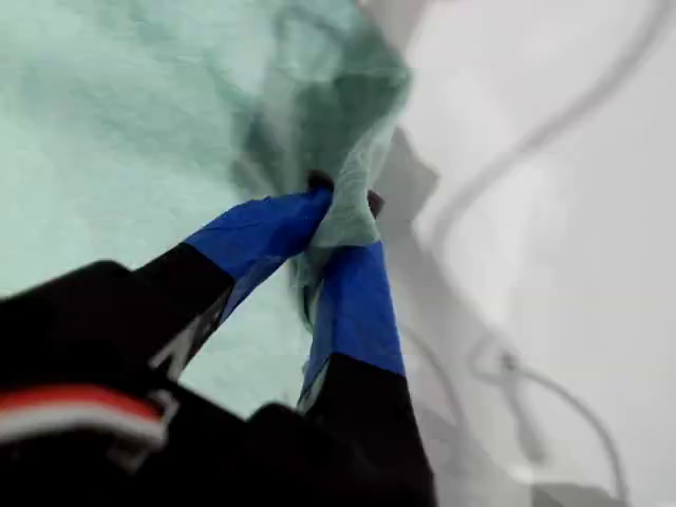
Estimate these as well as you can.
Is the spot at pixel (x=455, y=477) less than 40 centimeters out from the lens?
Yep
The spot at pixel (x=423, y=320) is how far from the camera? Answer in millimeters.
259
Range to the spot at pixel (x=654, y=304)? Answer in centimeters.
20.9
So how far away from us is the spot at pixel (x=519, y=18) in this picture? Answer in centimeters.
19.5
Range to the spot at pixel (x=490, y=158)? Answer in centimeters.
21.8
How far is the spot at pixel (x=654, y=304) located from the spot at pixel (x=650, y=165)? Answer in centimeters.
5.7
